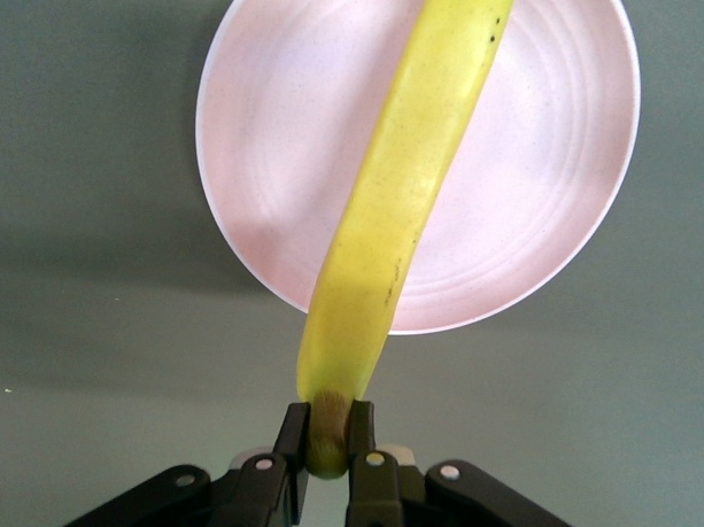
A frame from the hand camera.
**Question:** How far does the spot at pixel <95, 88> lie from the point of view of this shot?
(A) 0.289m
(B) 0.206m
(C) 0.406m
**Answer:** B

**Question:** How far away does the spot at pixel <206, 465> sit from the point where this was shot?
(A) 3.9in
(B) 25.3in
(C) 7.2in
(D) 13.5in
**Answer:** D

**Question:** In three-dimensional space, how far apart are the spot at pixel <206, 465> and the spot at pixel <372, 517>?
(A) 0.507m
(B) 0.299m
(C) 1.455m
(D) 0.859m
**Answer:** B

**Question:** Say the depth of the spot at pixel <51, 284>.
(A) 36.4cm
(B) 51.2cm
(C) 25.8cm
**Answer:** C

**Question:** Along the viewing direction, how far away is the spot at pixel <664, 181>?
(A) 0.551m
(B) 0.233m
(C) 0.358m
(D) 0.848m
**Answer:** B

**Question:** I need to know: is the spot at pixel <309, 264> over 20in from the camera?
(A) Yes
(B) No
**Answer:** B

